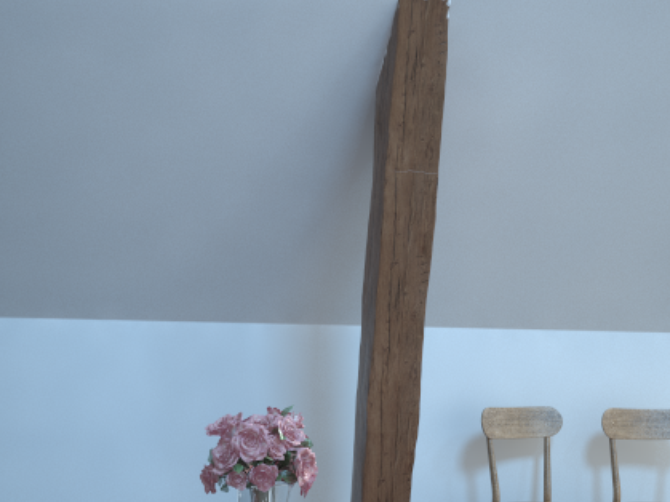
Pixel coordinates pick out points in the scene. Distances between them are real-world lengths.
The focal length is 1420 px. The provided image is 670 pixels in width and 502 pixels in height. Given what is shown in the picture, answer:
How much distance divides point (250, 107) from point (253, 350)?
0.90m

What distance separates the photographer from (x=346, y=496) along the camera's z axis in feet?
15.3

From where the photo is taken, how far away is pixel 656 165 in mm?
4426

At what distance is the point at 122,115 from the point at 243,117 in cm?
34

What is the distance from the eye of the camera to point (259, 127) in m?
4.11

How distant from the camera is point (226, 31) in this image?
12.8ft

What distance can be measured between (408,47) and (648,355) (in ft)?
5.25

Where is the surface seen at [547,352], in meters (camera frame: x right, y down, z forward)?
(0.72, 0.35, 4.82)

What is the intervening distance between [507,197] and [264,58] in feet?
3.05

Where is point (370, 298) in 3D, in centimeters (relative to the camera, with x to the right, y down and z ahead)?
(10, 14, 408)

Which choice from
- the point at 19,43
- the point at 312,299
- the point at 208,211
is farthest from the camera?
the point at 312,299

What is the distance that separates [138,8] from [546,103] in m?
1.22

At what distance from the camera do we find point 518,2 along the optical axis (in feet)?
13.0

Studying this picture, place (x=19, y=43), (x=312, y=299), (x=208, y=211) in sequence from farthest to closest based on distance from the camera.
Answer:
(x=312, y=299)
(x=208, y=211)
(x=19, y=43)

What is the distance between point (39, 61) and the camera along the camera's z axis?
12.7 ft

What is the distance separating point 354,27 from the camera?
3.95 m

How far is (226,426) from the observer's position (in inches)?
109

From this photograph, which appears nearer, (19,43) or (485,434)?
(19,43)

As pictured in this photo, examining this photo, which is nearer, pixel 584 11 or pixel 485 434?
pixel 584 11

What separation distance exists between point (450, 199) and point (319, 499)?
3.57 feet

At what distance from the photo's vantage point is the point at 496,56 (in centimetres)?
408

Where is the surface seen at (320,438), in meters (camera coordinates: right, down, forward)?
(-0.05, 0.62, 4.64)

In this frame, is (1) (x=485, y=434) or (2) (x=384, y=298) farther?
(1) (x=485, y=434)
